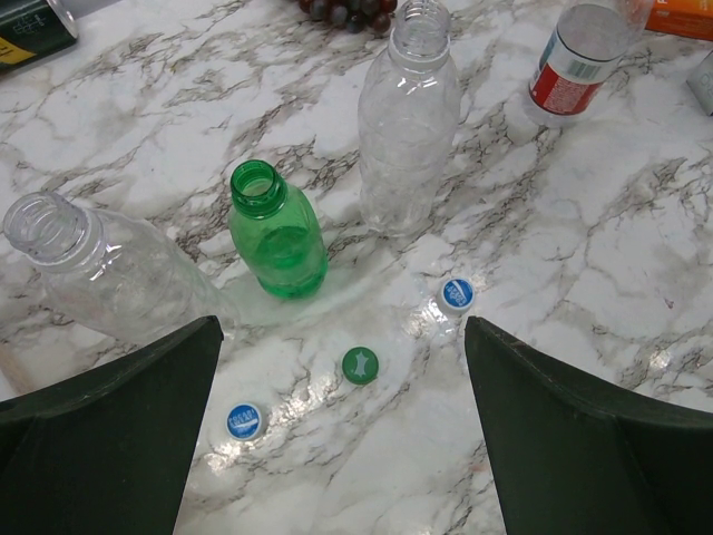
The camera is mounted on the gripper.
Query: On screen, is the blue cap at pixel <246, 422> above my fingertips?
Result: No.
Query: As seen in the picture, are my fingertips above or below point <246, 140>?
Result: In the picture, the fingertips are below point <246, 140>.
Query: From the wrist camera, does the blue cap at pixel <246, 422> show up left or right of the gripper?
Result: To center on the blue cap at pixel <246, 422>, the arm must translate left.
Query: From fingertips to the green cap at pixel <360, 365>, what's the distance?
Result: From the fingertips, the distance to the green cap at pixel <360, 365> comes to 20.6 cm.
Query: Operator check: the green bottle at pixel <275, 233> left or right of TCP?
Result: With the gripper as reference, the green bottle at pixel <275, 233> sits to the left.
